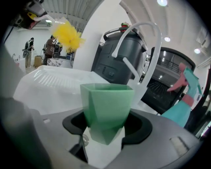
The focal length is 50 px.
- Distance to the surface at <123, 82> exceeds distance to the surface at <72, 105> by how much? Write numbers in words.
- twenty-one centimetres
- the depth at the faceted green cup at <106, 105>? Write numbers in words.
- six centimetres
- depth check: the surface at <101, 125> beyond the surface at <71, 62>?
- nope
- For the surface at <127, 51> and the surface at <145, 56>, which is farther from the camera?
- the surface at <145, 56>
- How far is the surface at <135, 73> from where the picture was taken? Write numbers in words.
- thirteen centimetres
- Distance of the surface at <135, 73> relative to the faceted green cup at <106, 105>? Write numbers in words.
- twelve centimetres
- I'd like to know the distance between the surface at <127, 51> and the surface at <123, 82>. Write numbers in words.
- twenty-eight centimetres
